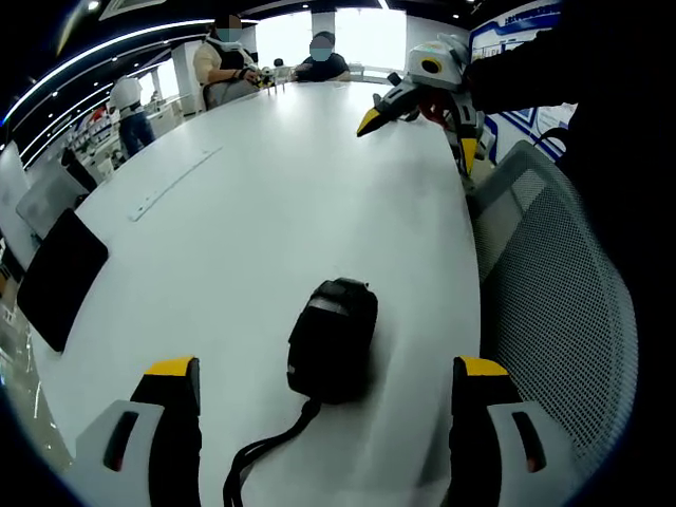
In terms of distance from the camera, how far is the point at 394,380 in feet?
0.56

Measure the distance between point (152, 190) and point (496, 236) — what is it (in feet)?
2.25

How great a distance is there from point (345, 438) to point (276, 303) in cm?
14.7

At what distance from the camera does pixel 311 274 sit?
0.799 ft

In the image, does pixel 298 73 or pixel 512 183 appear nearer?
pixel 512 183

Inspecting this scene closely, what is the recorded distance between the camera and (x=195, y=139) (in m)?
0.57

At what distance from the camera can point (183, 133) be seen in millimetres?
670

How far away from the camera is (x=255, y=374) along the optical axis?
0.17m

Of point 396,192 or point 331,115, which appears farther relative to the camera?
point 331,115

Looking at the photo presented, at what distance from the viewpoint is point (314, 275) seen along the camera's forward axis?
0.797 feet

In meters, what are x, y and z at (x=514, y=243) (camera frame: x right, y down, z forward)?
(0.241, -0.019, 0.223)

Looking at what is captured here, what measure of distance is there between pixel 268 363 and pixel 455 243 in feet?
0.89

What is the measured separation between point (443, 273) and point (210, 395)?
0.28 meters

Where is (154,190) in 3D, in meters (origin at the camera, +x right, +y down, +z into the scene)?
(-0.414, -0.156, 0.378)

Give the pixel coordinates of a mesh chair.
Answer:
(549, 318)

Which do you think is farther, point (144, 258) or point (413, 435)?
point (144, 258)

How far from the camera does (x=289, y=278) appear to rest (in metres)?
0.24

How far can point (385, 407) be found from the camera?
0.509 feet

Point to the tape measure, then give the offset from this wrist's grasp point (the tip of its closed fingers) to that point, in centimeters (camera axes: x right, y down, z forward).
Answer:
(333, 338), offset (-0.3, -1.5, 0.0)
